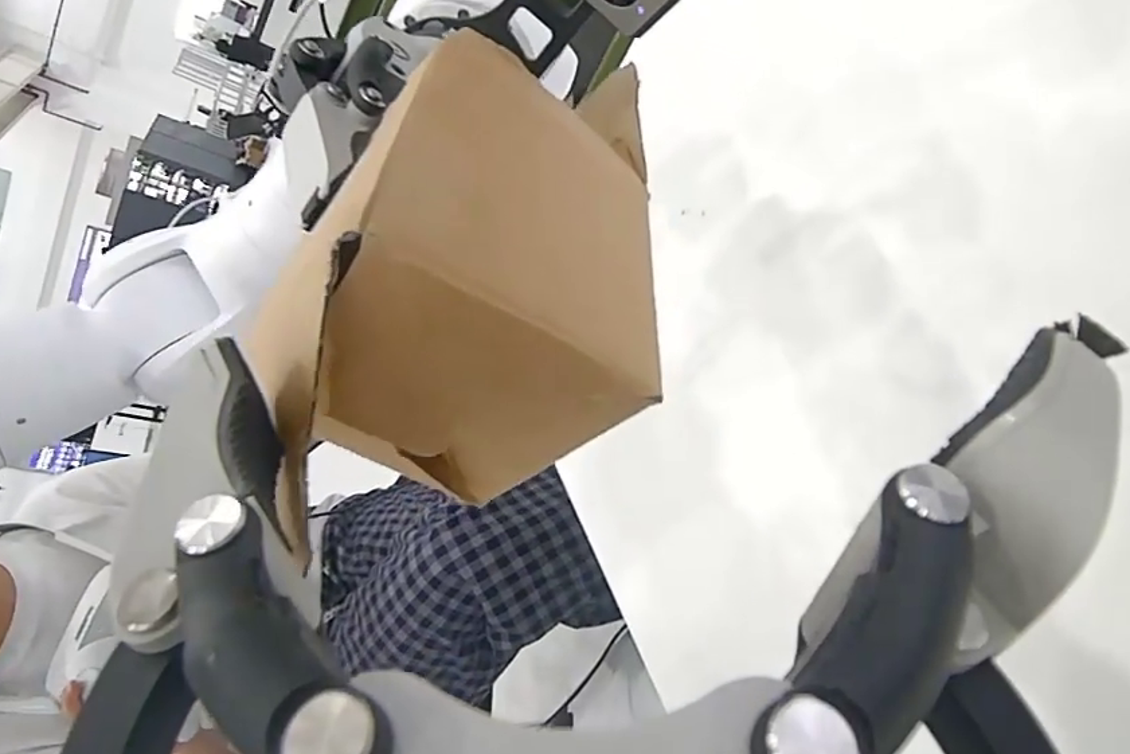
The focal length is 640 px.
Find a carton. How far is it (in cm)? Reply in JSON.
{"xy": [493, 276], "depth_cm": 13.9}
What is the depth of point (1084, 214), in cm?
28.4
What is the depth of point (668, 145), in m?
0.540
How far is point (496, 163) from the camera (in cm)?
15.8
